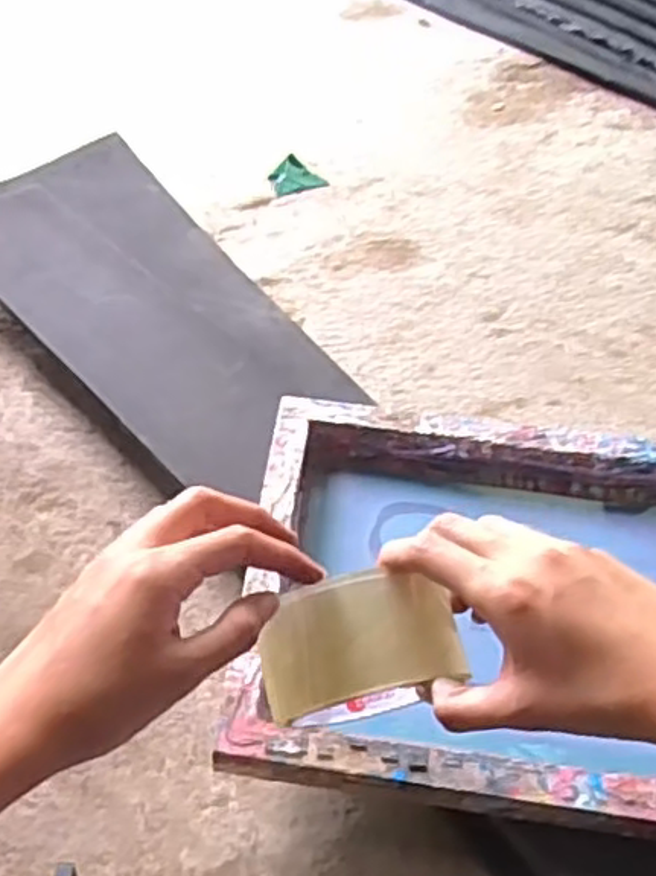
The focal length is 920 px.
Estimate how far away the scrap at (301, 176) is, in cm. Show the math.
Edge pixels: (288, 154), (327, 186)
Real span ≈ 6.9 cm
Span in the image = sqrt((327 - 288)^2 + (186 - 154)^2) = 50 px
Depth = focal length * real span / span in the image = 920 * 6.9 / 50 = 127.0 cm
